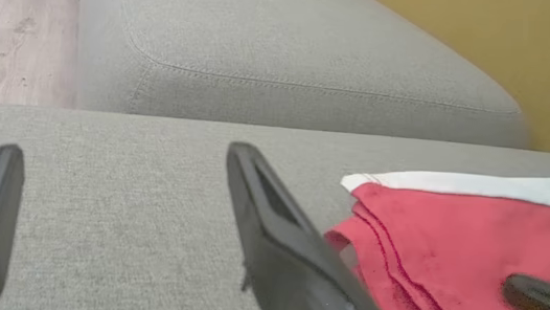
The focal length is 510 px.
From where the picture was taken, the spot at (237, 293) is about 229 mm away.
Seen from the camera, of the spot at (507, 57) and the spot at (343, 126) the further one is the spot at (507, 57).
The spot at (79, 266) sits 210 mm from the camera.
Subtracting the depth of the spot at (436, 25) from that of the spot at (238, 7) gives -303 mm.
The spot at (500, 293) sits 246 mm from the camera.
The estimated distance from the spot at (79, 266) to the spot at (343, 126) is 467 mm.
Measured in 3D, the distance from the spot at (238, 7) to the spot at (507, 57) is 419 mm.
